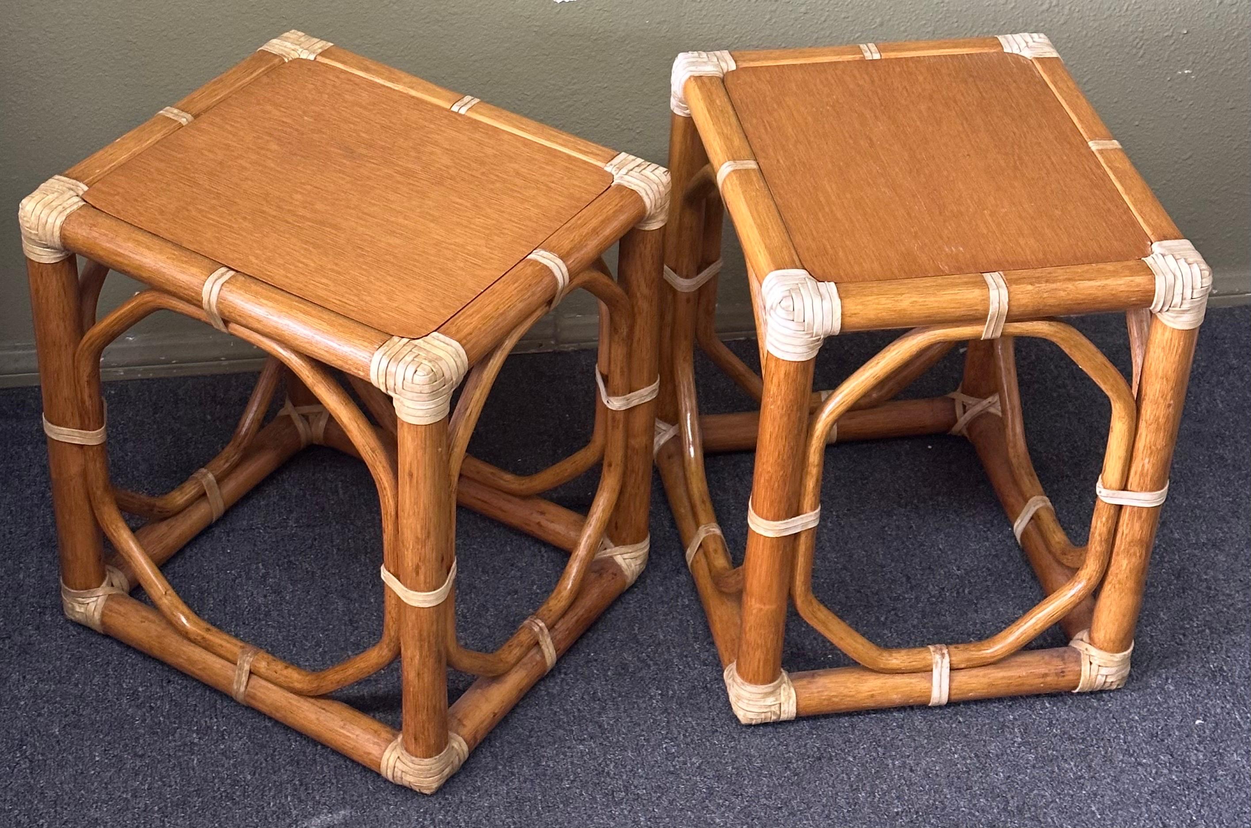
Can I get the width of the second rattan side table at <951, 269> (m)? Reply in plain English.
About 0.45 m, judging by the image.

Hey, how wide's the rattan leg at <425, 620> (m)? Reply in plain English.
About 0.04 m, judging by the image.

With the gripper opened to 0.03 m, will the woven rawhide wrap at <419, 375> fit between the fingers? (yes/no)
No.

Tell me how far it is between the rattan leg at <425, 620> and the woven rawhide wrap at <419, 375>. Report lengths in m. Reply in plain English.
Around 0.24 m.

